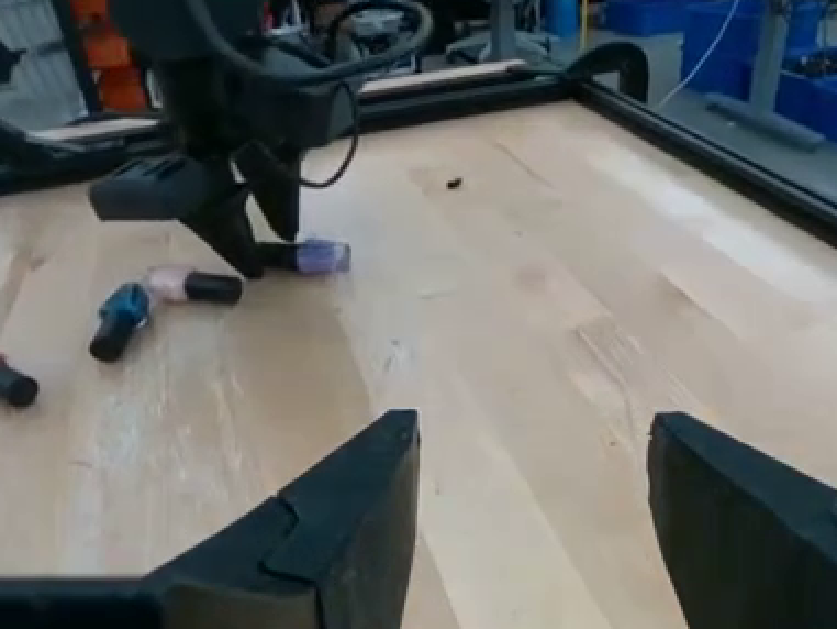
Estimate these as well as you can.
Would the teal bottle seen at 119,319 sit on the right once the photo is rotated through 180 degrees? -> Yes.
Which half of the picture would contain the pink bottle seen at 185,287, left or right, after a flip that keeps the left and right edges where they are? -> Left.
